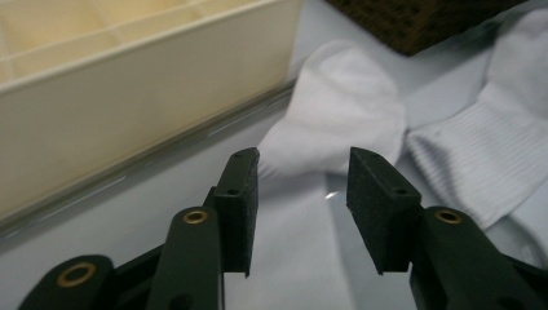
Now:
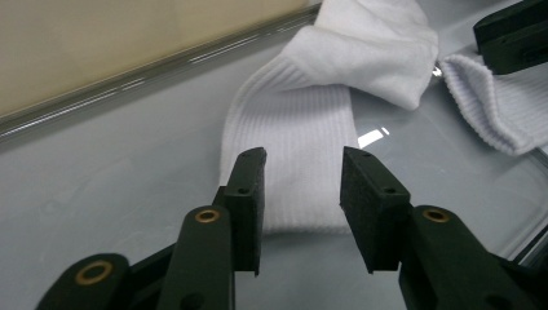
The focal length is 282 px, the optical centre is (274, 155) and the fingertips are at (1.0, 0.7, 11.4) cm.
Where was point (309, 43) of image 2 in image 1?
[279, 142]
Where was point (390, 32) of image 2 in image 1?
[359, 110]
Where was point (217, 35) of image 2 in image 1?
[202, 119]
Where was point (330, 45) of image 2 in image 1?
[297, 142]
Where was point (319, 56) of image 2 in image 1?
[288, 153]
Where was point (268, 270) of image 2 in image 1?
out of view
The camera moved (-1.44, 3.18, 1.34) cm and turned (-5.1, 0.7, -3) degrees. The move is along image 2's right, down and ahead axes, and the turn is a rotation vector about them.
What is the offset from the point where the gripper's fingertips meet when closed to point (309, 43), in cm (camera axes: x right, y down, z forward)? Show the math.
Match in image 1: (279, 142)
Lens distortion: small
Without the rotation = (279, 142) rotated by (5.1, -0.7, 3) degrees = (277, 117)
Disparity in y = 117 - 43 = 74 px
Pixels from centre = 117 - 155 = -38 px
Depth = (focal length × move down - pixels from centre × move ahead) / disparity = (282 × 3.18 - (-38) × 1.34) / 74 = (896.76 - (-50.92)) / 74 = 947.68 / 74 = 12.8 cm
Right of the camera = (x - centre x) × depth / focal length = (309 - 274) × 12.8 / 282 = 1.6 cm
Down from the camera = (y - centre y) × depth / focal length = (43 - 155) × 12.8 / 282 = -5.1 cm
Offset = (right, down, depth) - fingertips = (1.6, -5.1, 12.8) - (1.0, 0.7, 11.4) = (0.6, -5.8, 1.4) cm
Is that point where the fingertips would close? no
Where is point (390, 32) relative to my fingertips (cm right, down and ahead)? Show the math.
Match in image 1: (359, 110)
Lens distortion: small
Without the rotation = (359, 110) rotated by (5.1, -0.7, 3) degrees = (360, 89)
Disparity in y = 89 - 32 = 57 px
Pixels from centre = 89 - 155 = -66 px
Depth = (focal length × move down - pixels from centre × move ahead) / disparity = (282 × 3.18 - (-66) × 1.34) / 57 = (896.76 - (-88.44)) / 57 = 985.2 / 57 = 17.3 cm
Right of the camera = (x - centre x) × depth / focal length = (390 - 274) × 17.3 / 282 = 7.1 cm
Down from the camera = (y - centre y) × depth / focal length = (32 - 155) × 17.3 / 282 = -7.5 cm
Offset = (right, down, depth) - fingertips = (7.1, -7.5, 17.3) - (1.0, 0.7, 11.4) = (6.1, -8.2, 5.9) cm
Is that point where the fingertips would close? no
